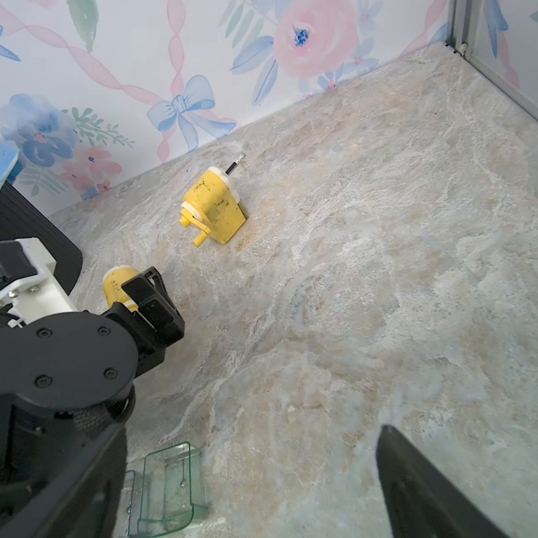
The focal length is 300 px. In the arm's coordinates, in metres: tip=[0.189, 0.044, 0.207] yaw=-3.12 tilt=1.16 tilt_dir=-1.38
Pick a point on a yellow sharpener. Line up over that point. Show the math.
Yellow sharpener: pixel (213, 210)
Where the gripper would land: (350, 490)
Offset right in the image ≈ -0.118 m
Offset up in the image ≈ 0.289 m
Image right, in the arm's axes = (cos(yaw), sin(yaw)) = (cos(-3.12), sin(-3.12)) = (-1.000, -0.022)
Image up, in the arm's axes = (-sin(yaw), cos(yaw)) = (0.022, -1.000)
Move = offset right × image right + offset up × image up = -0.118 × (-1.000, -0.022) + 0.289 × (0.022, -1.000) = (0.124, -0.286) m
Target = tip + move = (0.189, 0.044) + (0.124, -0.286) = (0.313, -0.242) m
Distance to move = √(0.124² + (-0.286)²) = 0.312 m
Lined up before the move (within 0.02 m)? 0.312 ≥ 0.02, so no
